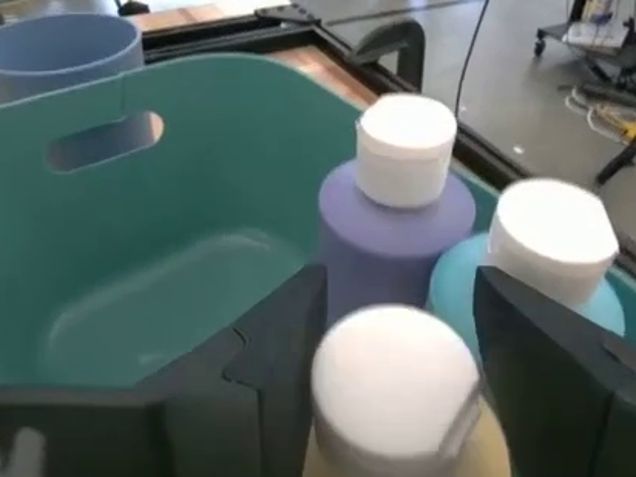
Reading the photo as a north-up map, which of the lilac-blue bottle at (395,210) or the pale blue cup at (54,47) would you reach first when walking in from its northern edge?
the pale blue cup
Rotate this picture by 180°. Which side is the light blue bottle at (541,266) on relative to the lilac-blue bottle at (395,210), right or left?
left
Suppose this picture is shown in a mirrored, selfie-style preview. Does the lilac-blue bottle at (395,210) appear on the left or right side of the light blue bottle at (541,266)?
right
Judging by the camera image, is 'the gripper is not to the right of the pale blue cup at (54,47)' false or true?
false
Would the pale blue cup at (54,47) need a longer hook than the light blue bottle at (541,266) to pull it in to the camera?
yes
